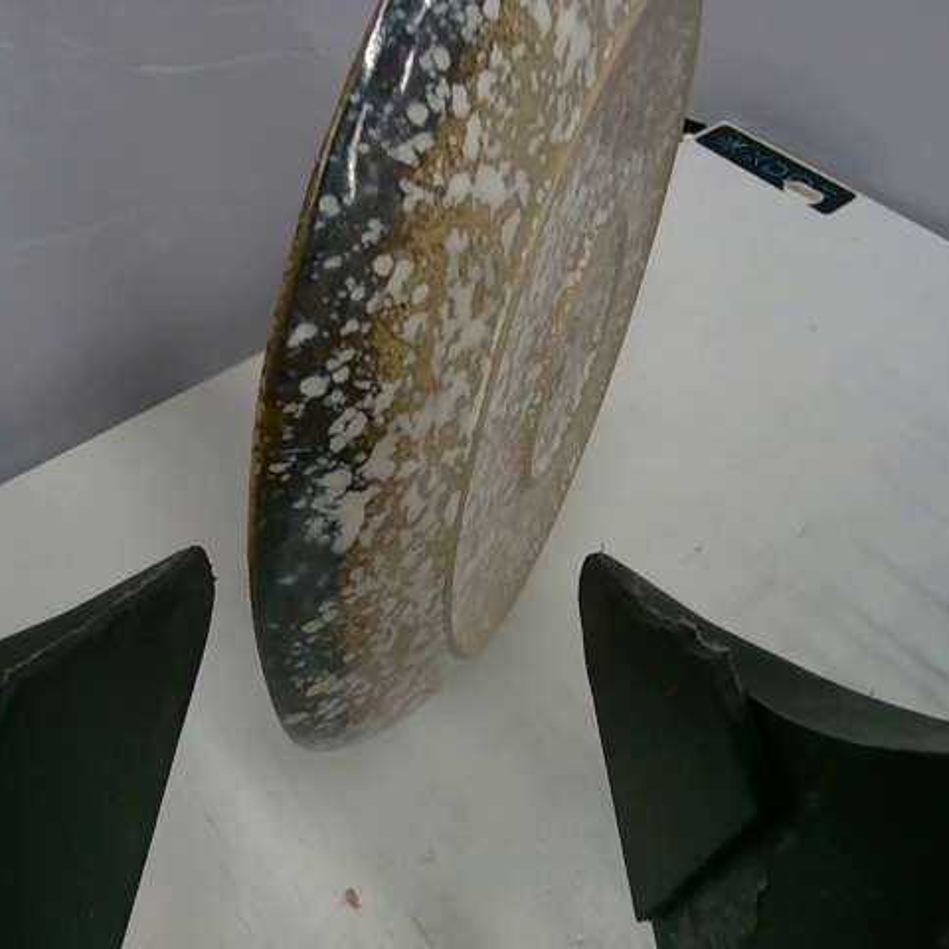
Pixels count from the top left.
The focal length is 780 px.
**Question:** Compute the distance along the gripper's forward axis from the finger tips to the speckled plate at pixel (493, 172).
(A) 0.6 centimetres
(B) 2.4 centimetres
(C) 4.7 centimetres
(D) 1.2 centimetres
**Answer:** (B)

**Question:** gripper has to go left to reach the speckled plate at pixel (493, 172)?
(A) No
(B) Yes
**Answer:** (A)

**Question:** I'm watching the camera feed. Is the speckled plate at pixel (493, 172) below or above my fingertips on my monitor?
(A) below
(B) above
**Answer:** (B)

